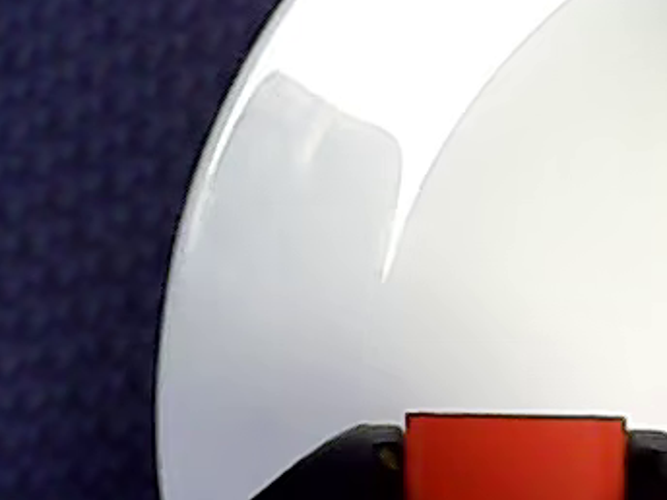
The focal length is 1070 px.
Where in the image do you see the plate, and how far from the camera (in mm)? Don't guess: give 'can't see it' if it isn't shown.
(557, 138), 206 millimeters
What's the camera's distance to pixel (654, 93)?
approx. 201 millimeters
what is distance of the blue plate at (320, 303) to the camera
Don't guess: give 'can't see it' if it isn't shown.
can't see it
